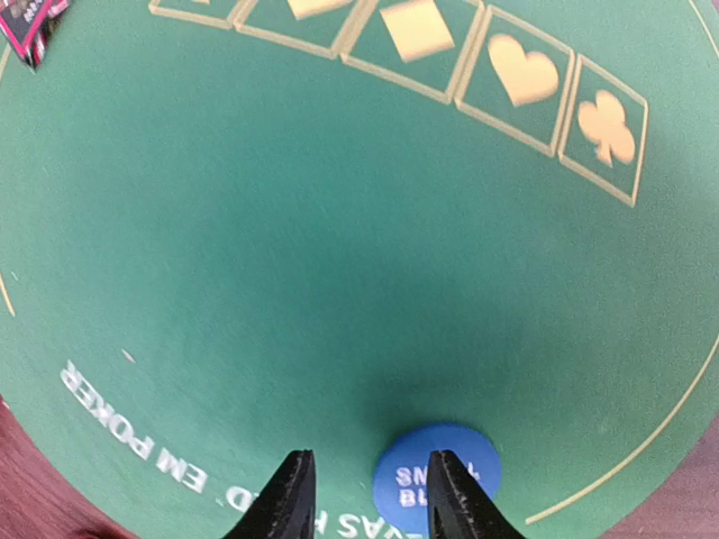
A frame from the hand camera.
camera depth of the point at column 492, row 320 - 0.128 m
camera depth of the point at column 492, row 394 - 0.127 m
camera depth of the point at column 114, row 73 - 0.119 m
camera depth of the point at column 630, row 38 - 0.137 m
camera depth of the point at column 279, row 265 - 0.123 m
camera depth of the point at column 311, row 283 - 0.123 m
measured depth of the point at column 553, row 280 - 0.130 m
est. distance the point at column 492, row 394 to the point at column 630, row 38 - 0.185 m
